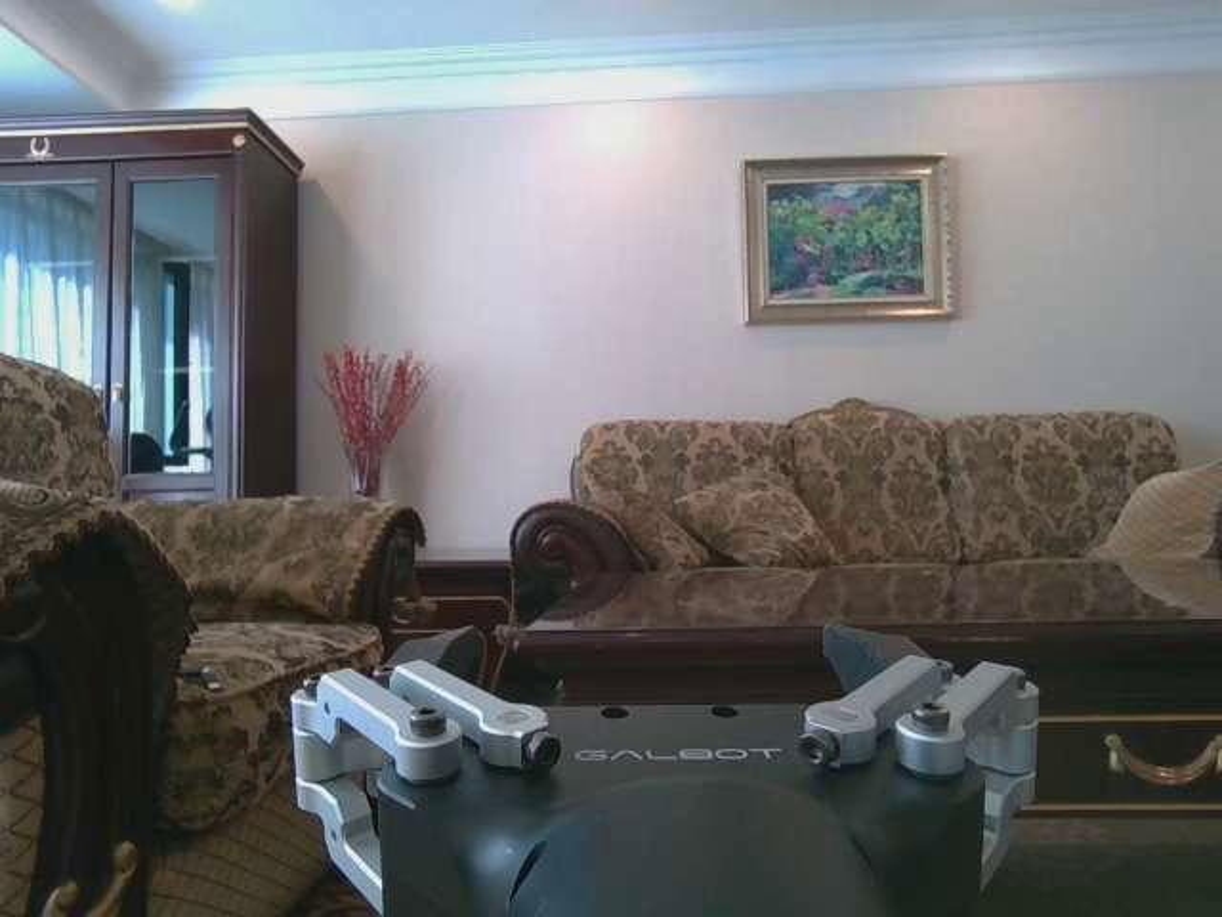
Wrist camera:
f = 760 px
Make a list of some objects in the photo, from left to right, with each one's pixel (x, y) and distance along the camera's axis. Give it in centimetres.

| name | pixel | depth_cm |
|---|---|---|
| dark wooden cabinet | [147, 258] | 265.5 |
| floral armchair | [153, 656] | 75.8 |
| glass vase | [365, 469] | 275.5 |
| red branch decoration | [371, 398] | 282.1 |
| patterned throw pillow | [652, 530] | 210.0 |
| patterned throw pillow | [757, 518] | 230.6 |
| framed landscape painting | [827, 239] | 290.4 |
| floral sofa | [856, 482] | 254.0 |
| dark wooden coffee table | [1125, 663] | 76.8 |
| patterned throw pillow | [1173, 514] | 213.0 |

